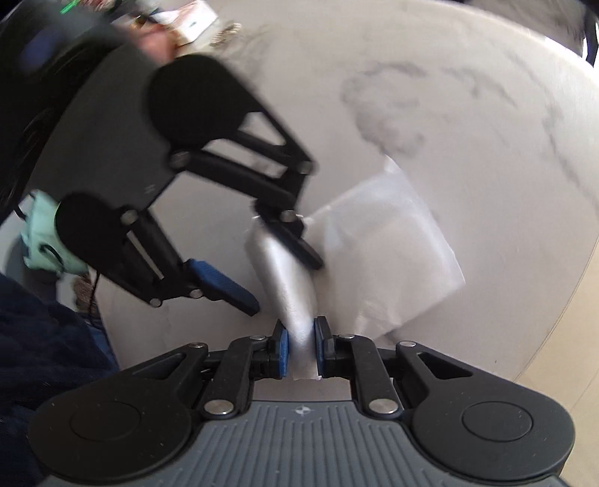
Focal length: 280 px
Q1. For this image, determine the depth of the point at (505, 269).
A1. About 14.6 centimetres.

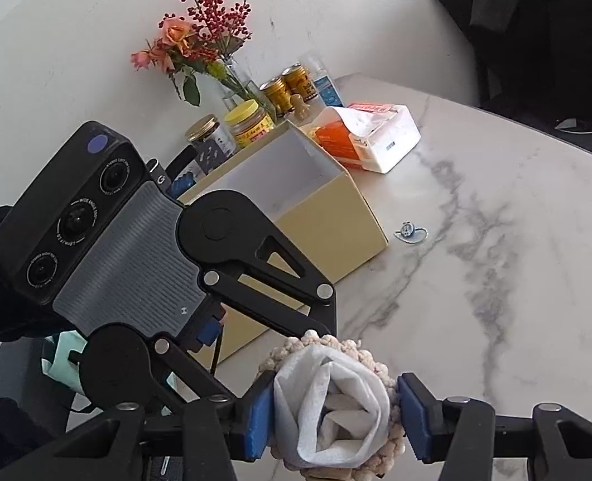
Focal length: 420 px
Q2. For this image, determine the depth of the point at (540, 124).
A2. About 95.6 centimetres.

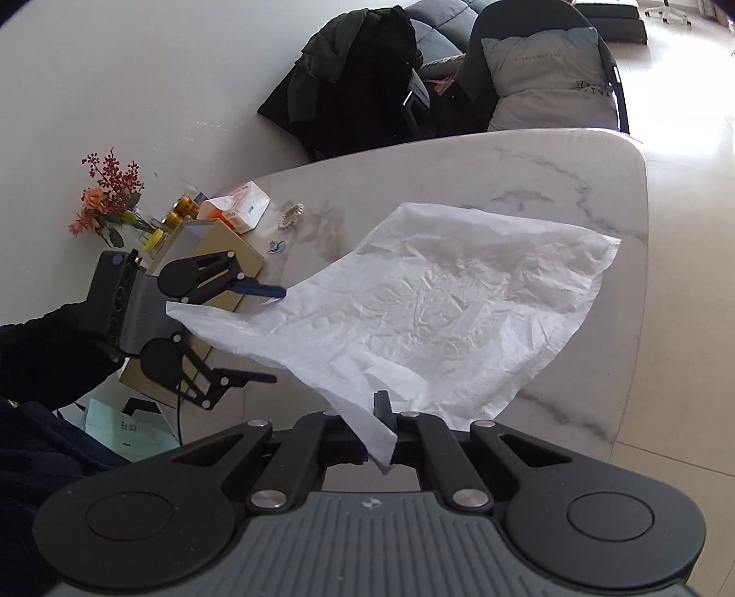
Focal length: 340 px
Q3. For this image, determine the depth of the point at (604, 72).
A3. About 57.9 centimetres.

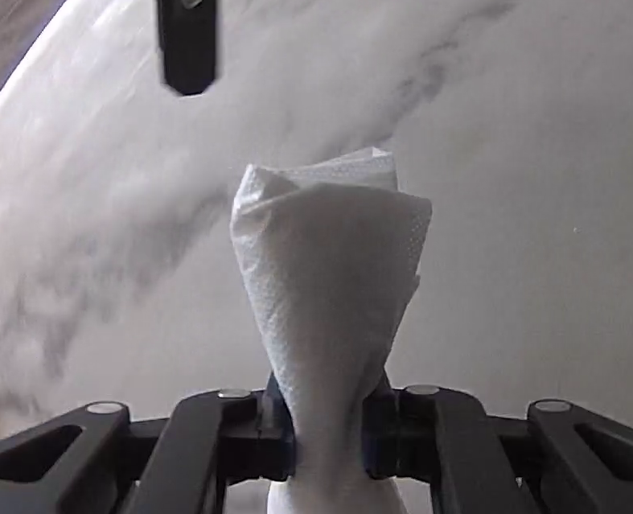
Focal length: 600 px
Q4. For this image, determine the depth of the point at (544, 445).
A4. About 8.4 centimetres.

